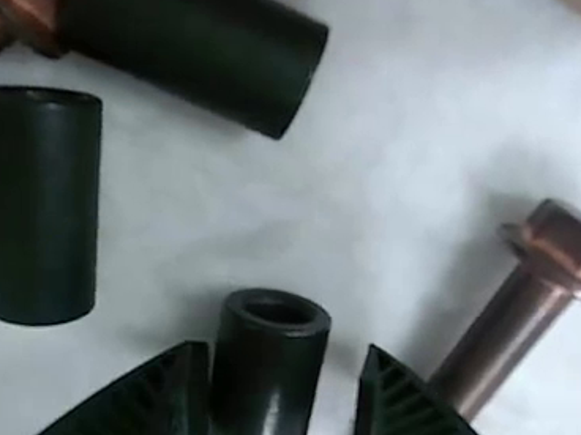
Find a black sleeve. Give the pixel, then the depth in cm.
<266, 416>, 11.3 cm

Find a copper bolt. Give the pixel, then the depth in cm.
<506, 345>, 11.5 cm

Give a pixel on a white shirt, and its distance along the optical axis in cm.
Not found.

How far apart are the point at <365, 0> and the point at <158, 229> in real space, point to point in cm?
4.7

The point at <536, 21> to the point at <348, 284>, how far in cm?
4.8

